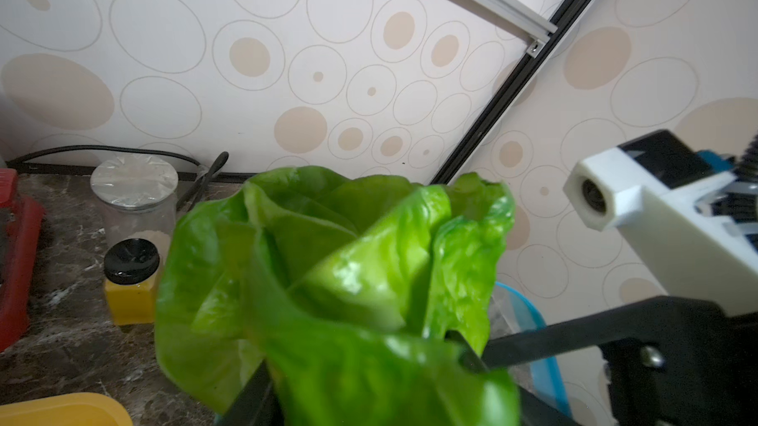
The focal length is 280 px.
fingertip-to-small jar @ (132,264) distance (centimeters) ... 29.6
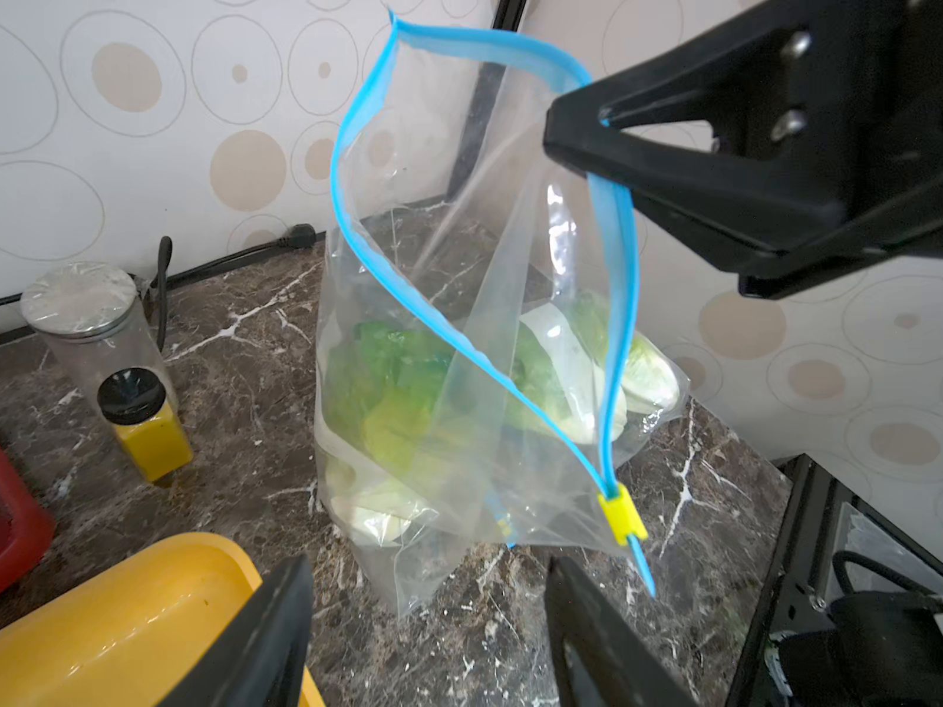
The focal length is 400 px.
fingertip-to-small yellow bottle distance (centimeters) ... 30.5
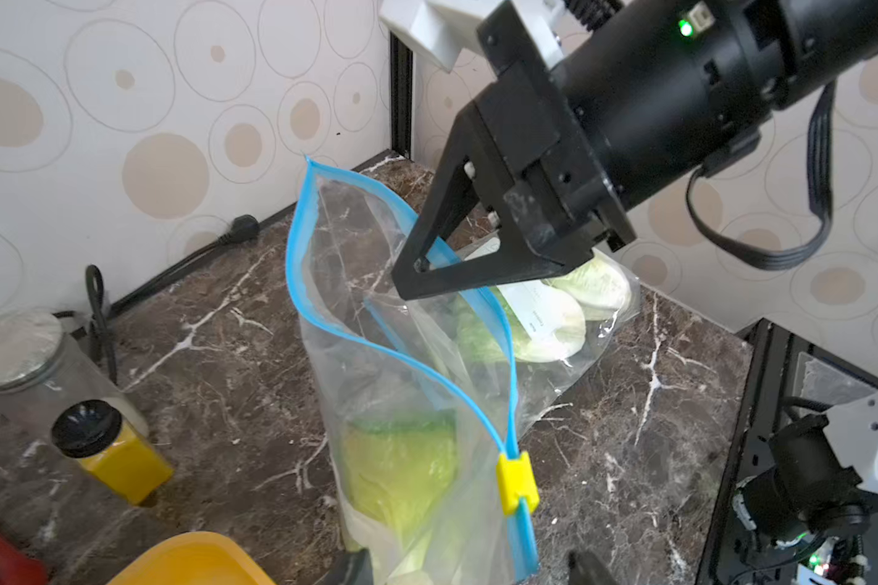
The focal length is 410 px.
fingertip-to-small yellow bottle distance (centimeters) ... 37.7
